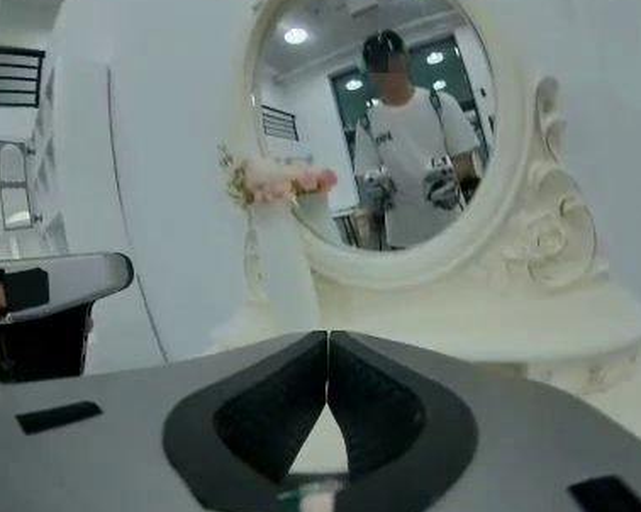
Do you think the point at (523, 338) or the point at (233, 277) is closer to the camera?
The point at (523, 338).
What's the difference between how far the point at (138, 267) is and how far the point at (528, 199) is from the camera?
Around 0.672 m.
What depth would a depth sensor at the camera report for the point at (117, 231)?
Around 0.948 m.
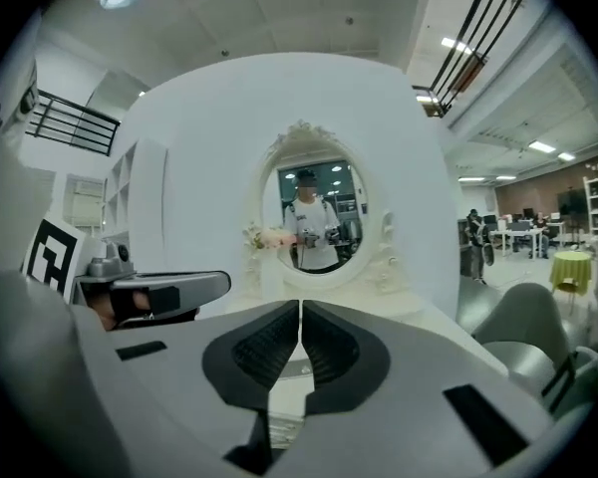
Do you think the point at (178, 149) or the point at (234, 173) is closer to the camera?
The point at (234, 173).
What's the difference between how far the point at (216, 148) is and how far the point at (425, 291) is from the camera?
Around 0.209 m.
What depth would a depth sensor at the camera report for the point at (196, 300)?
Around 0.118 m.
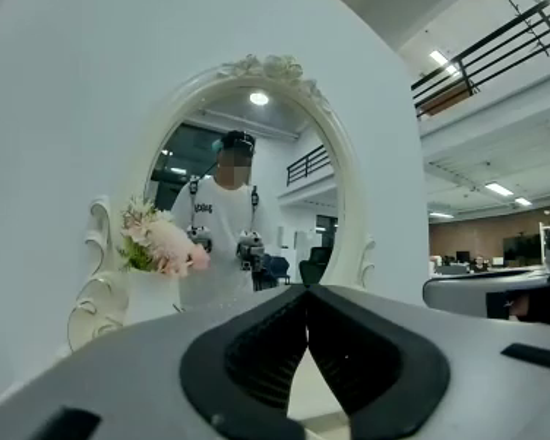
Do you think the point at (340, 214) or the point at (185, 322) is closer to the camera?
The point at (185, 322).
What's the difference between how far the point at (325, 35) is and how far the point at (122, 284) is from the camera?
Around 0.220 m.
What depth would a depth sensor at the camera report for the point at (489, 239)?
Around 3.403 m.
